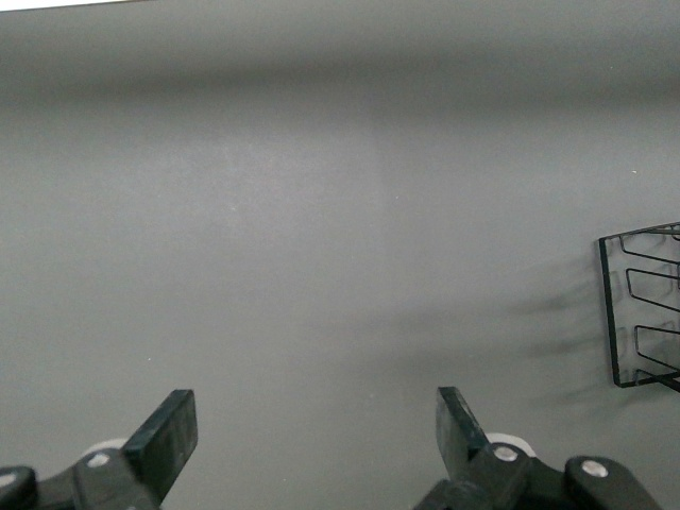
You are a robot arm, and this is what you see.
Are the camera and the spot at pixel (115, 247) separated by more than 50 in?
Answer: no
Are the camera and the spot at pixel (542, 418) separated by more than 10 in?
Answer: yes
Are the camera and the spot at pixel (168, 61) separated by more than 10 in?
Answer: yes
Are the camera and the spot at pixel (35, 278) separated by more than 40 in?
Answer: no
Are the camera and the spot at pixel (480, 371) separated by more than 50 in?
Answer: no
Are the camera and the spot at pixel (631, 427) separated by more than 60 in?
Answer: no
